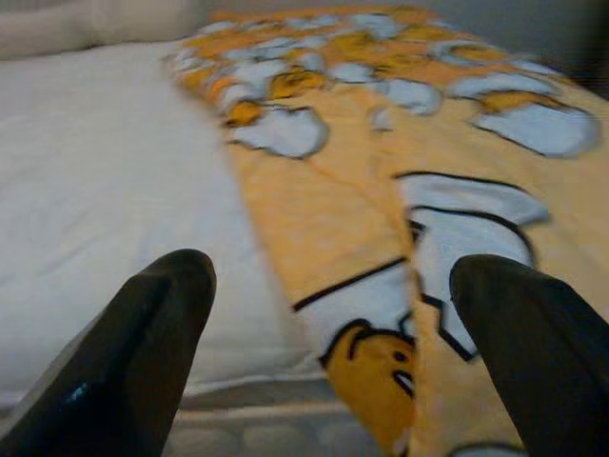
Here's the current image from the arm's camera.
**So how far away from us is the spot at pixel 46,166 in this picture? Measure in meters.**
0.539

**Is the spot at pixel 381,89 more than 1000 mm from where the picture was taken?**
no

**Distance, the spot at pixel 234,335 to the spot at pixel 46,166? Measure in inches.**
16.4

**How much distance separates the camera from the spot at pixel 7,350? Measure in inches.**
13.0

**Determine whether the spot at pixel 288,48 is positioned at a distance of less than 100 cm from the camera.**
yes

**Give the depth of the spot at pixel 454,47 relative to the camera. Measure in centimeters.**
76.7

